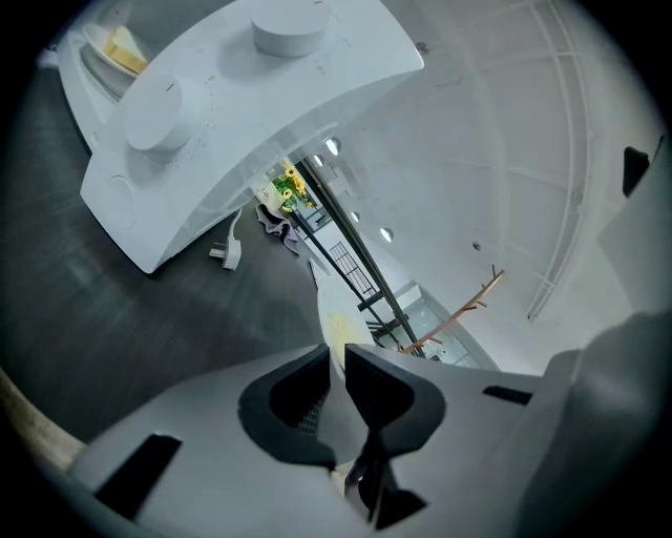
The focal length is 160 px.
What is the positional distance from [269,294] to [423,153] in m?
3.708

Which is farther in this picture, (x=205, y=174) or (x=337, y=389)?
(x=337, y=389)

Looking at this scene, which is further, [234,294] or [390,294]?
[390,294]

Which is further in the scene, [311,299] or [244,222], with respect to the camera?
[311,299]

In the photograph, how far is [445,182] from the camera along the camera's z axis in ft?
8.334

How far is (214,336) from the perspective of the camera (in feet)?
0.389

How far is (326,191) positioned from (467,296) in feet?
13.812

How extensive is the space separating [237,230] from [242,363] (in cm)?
23.7

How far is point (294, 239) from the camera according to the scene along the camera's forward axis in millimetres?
559

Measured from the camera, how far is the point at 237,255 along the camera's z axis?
0.588ft

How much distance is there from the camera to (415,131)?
2.241m

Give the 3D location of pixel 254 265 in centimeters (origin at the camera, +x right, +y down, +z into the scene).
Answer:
(-13.8, -0.6, 25.7)

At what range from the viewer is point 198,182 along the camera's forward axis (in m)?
0.060

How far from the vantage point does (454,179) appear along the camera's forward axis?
2331 millimetres

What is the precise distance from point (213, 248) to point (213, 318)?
0.331 ft

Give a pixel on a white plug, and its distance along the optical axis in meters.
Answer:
[227,252], 0.174 meters

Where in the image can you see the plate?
(334, 316)

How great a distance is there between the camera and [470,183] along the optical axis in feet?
6.850

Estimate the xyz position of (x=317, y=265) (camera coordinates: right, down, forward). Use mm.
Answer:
(-74, -16, 679)

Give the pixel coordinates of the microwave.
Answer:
(230,117)
